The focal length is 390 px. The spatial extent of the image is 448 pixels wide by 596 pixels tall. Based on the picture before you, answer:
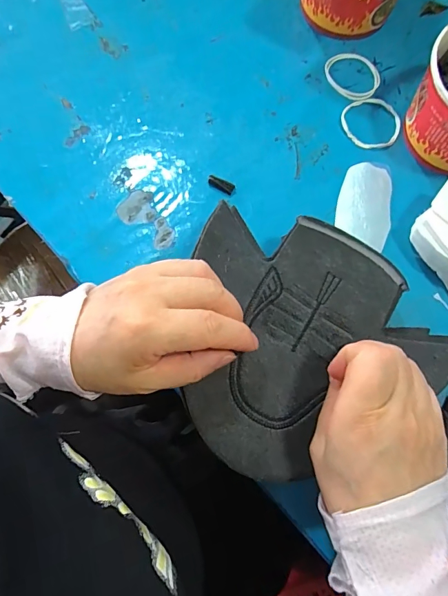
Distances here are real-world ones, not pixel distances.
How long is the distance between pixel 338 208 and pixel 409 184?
0.08 m

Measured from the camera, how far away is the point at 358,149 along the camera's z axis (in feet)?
1.26

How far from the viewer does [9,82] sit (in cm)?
40.2

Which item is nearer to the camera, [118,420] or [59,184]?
[59,184]

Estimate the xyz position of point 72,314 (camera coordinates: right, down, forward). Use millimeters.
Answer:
(-90, 10, 235)

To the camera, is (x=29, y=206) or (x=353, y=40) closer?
(x=29, y=206)

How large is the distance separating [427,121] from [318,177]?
0.328ft

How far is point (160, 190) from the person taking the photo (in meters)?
0.37

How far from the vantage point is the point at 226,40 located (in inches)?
16.39

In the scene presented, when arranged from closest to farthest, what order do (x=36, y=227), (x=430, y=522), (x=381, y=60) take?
(x=430, y=522), (x=36, y=227), (x=381, y=60)

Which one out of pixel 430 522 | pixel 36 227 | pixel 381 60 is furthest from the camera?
pixel 381 60

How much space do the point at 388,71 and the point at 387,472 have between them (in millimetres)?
394

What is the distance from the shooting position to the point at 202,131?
39.1 cm

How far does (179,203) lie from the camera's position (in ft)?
1.22

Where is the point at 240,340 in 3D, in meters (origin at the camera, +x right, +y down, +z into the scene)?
(0.010, 0.025, 0.237)

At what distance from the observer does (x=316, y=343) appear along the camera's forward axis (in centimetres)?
28.1

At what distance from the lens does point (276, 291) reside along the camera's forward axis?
289 mm

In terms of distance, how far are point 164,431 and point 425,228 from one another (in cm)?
34.8

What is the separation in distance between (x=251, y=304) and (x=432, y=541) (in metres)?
0.17

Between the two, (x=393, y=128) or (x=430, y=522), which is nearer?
(x=430, y=522)

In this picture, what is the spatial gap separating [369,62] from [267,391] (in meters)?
0.36

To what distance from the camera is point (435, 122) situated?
332 millimetres

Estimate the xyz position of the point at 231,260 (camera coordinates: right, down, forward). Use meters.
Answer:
(0.006, -0.028, 0.294)
